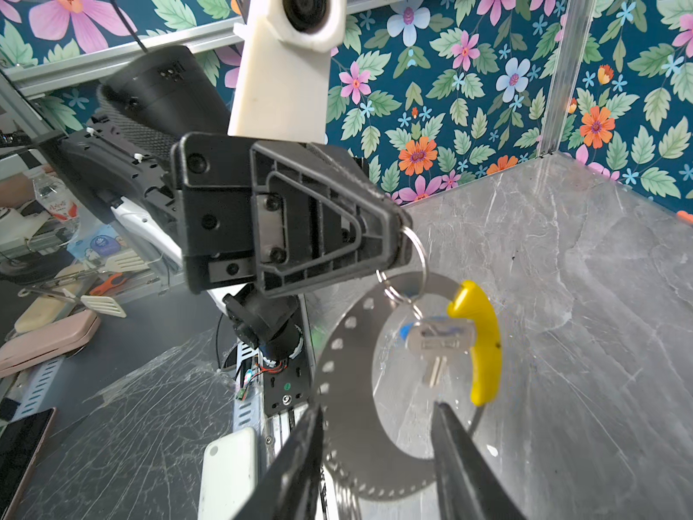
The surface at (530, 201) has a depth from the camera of 610 millimeters.
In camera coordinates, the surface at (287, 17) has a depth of 121 millimeters.
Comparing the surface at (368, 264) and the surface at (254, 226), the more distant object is the surface at (254, 226).
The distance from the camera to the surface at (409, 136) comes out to 676 millimeters.
